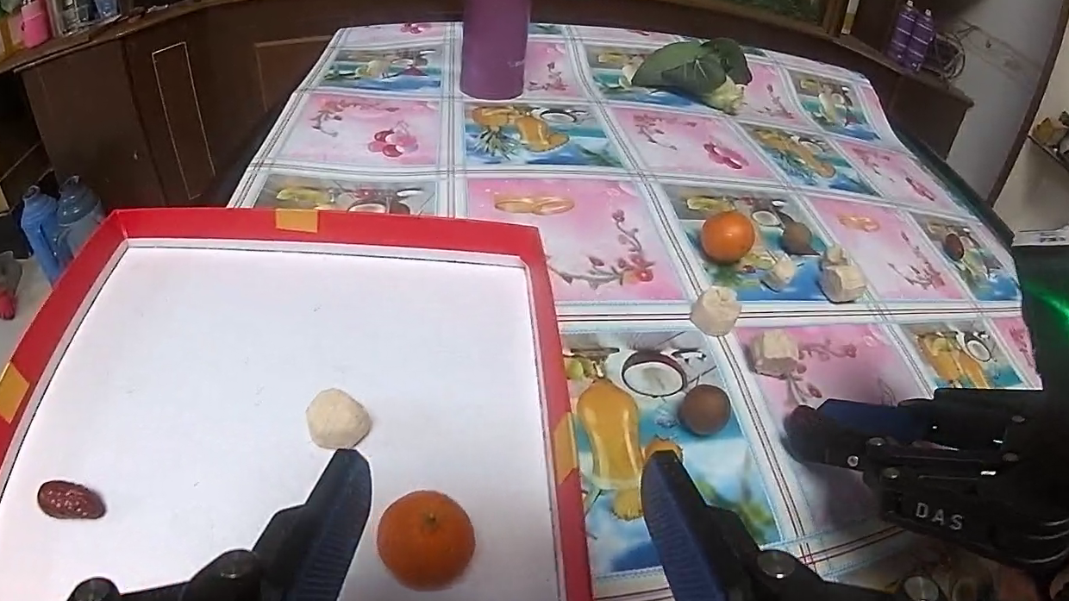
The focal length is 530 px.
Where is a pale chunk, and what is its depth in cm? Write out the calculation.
Position in the image: (337, 419)
Opposite edges: (310, 402), (361, 442)
Span in the image = √((361 - 310)² + (442 - 402)²) = 65 px
Real span ≈ 2.6 cm
Depth = focal length × real span / span in the image = 530 × 2.6 / 65 = 21.2 cm
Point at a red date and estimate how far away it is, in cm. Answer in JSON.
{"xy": [70, 501], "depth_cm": 15.2}
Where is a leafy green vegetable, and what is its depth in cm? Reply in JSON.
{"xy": [697, 70], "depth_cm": 51.1}
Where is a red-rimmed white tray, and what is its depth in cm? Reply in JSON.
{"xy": [547, 341], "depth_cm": 24.2}
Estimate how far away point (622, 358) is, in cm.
26.6
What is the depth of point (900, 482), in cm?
14.5
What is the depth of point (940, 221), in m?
0.42
